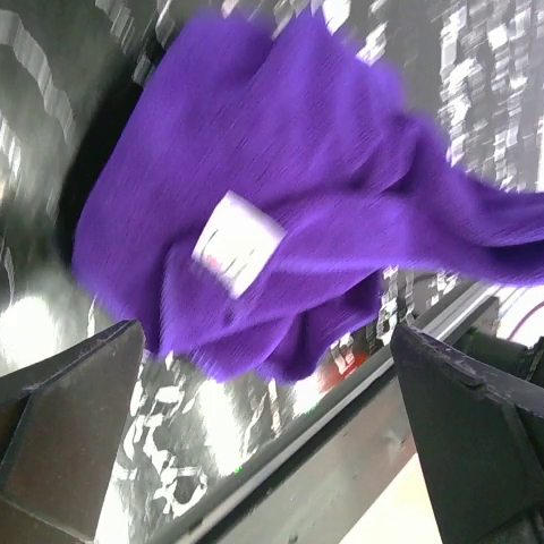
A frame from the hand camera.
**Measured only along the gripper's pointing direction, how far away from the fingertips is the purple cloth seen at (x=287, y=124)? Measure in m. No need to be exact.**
0.09 metres ahead.

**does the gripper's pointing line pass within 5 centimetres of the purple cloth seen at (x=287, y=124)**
yes

